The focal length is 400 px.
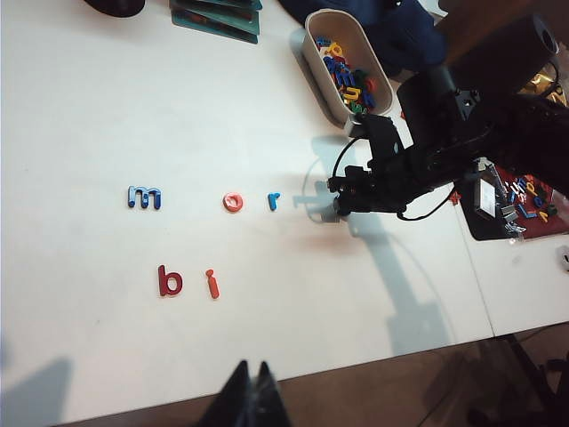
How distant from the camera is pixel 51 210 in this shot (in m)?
0.398

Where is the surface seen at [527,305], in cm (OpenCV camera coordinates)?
(41.1, 15.9, 70.9)

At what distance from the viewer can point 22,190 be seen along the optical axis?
0.392 meters

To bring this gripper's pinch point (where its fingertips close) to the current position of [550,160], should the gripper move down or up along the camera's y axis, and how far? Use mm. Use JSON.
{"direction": "up", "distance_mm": 81}

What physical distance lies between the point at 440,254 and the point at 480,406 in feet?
4.090

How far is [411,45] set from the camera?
2.244 feet

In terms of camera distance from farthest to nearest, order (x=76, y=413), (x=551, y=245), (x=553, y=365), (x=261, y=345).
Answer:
(x=553, y=365)
(x=551, y=245)
(x=261, y=345)
(x=76, y=413)

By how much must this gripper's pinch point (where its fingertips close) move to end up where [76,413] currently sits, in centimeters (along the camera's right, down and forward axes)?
(-17.8, 13.4, 25.6)

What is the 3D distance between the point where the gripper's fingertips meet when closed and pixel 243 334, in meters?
0.366

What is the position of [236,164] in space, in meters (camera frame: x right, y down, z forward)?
(-0.073, -0.065, 0.522)

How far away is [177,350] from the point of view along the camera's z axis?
1.338ft

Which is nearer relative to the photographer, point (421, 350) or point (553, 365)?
point (421, 350)

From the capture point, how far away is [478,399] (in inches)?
62.14

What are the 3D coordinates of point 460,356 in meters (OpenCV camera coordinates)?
(0.673, 0.564, 1.617)

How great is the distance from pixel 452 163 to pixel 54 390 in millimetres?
417

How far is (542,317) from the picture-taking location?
719 mm

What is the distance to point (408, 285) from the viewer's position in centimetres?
59.1

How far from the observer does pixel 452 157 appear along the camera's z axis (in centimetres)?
38.9

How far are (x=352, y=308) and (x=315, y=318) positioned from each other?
0.197 feet

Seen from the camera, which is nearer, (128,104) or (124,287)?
(124,287)

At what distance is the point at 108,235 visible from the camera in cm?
41.5

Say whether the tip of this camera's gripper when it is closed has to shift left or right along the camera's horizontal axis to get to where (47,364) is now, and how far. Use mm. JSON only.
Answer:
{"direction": "left", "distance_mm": 204}

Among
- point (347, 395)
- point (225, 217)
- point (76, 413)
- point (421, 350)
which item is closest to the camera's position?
point (76, 413)

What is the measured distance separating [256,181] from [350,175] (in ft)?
0.411

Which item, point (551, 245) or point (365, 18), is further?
point (551, 245)

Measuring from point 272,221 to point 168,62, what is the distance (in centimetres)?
24.8

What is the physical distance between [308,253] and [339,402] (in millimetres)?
960
